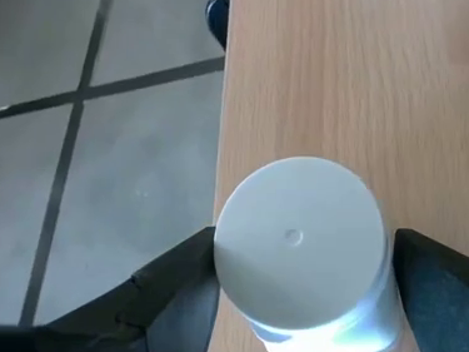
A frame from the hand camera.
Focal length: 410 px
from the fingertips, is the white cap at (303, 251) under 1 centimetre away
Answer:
No.
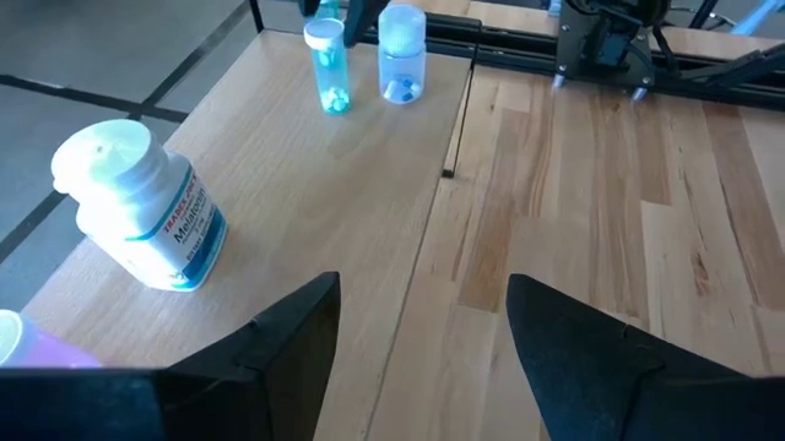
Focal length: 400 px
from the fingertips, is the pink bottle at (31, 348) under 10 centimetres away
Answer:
No.
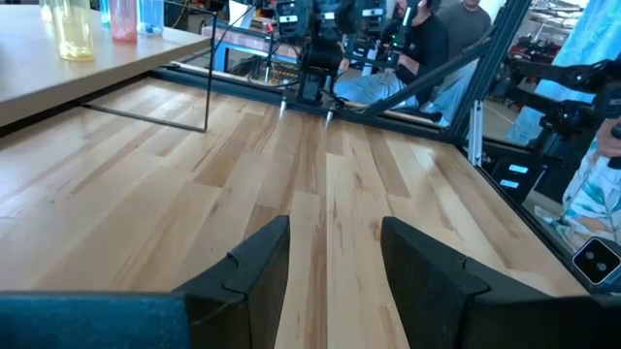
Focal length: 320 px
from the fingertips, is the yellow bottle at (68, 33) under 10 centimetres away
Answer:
No.
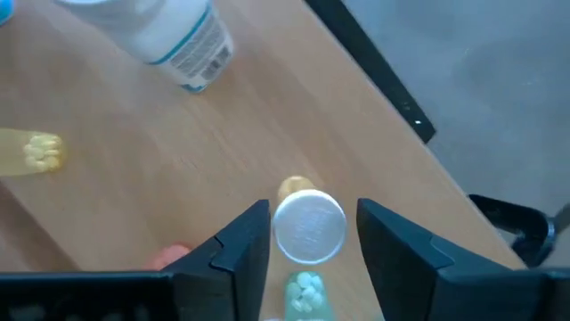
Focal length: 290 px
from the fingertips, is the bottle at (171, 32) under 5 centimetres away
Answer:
No.
